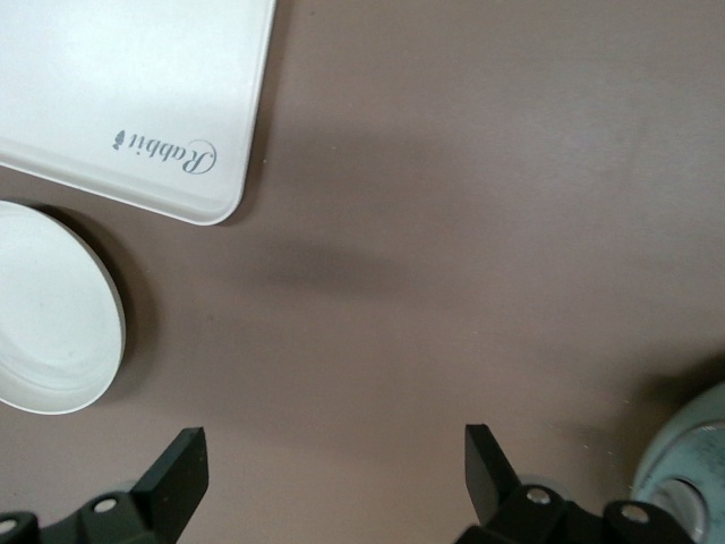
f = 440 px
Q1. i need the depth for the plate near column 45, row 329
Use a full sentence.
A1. The camera is separated from the plate near column 45, row 329 by 40.6cm.

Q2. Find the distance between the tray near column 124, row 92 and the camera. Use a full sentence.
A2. The tray near column 124, row 92 has a depth from the camera of 33.1cm.

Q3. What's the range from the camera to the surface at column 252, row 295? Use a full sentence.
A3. The camera sees the surface at column 252, row 295 at a depth of 36.2cm.

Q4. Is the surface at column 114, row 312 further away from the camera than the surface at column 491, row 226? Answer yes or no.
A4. Yes

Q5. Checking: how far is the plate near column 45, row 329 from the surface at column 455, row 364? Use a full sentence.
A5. A string stretched from the plate near column 45, row 329 to the surface at column 455, row 364 would measure 37.6cm.

